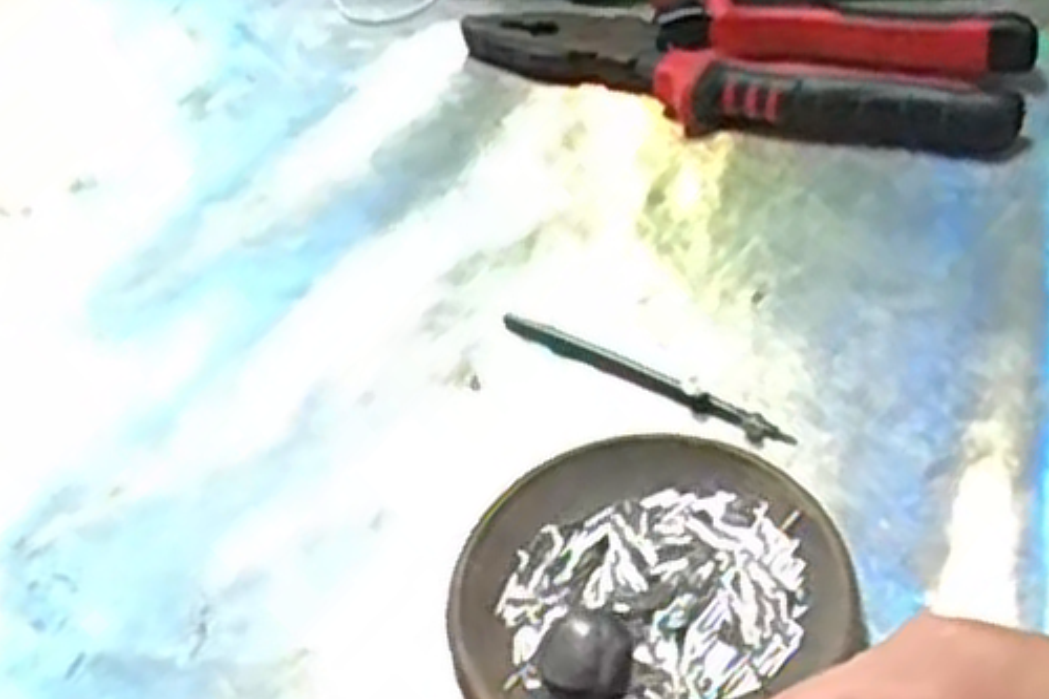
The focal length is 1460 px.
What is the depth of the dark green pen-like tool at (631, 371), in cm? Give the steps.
Opposite edges: (504, 314), (792, 445)
True size across the view ~ 10.3 cm
Size in pixels = sqrt((792 - 504)**2 + (445 - 314)**2) = 316 px
Distance = focal length * true size / size in pixels = 1460 * 10.3 / 316 = 47.6 cm
